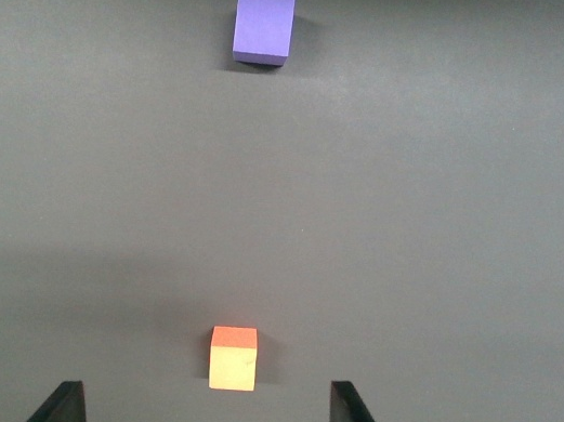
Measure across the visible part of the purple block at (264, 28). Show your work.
Actual size ≈ 5.9 cm
Opposite edges: (235, 25), (290, 31)
Size in the image = √((290 − 235)² + (31 − 25)²) = 55 px
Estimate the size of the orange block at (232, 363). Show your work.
Actual size ≈ 8.2 cm
Opposite edges: (231, 388), (235, 327)
Size in the image = √((235 − 231)² + (388 − 327)²) = 61 px
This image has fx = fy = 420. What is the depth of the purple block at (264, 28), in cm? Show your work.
Depth = focal length × actual size ÷ size in the image = 420 × 5.9 ÷ 55 = 45.1 cm
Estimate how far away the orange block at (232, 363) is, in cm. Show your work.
Depth = focal length × actual size ÷ size in the image = 420 × 8.2 ÷ 61 = 56.5 cm
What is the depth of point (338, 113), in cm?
51.9
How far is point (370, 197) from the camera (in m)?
0.542
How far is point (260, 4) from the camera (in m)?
0.442
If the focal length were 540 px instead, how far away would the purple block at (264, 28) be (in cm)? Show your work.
Depth = focal length × actual size ÷ size in the image = 540 × 5.9 ÷ 55 = 57.9 cm
